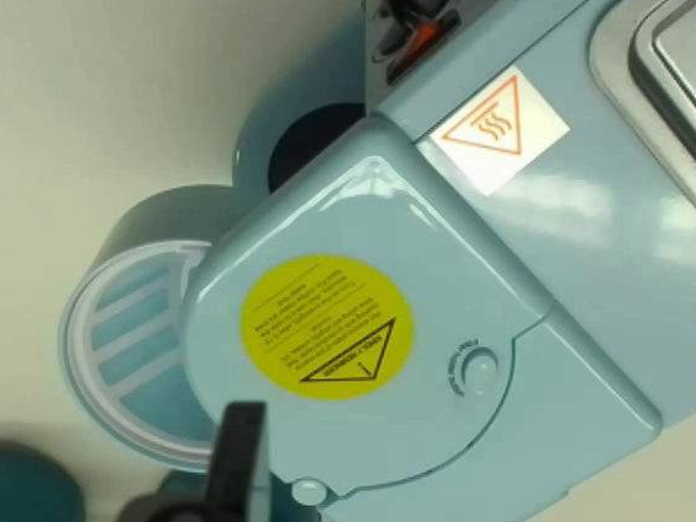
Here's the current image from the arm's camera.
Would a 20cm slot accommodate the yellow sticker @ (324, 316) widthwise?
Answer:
yes
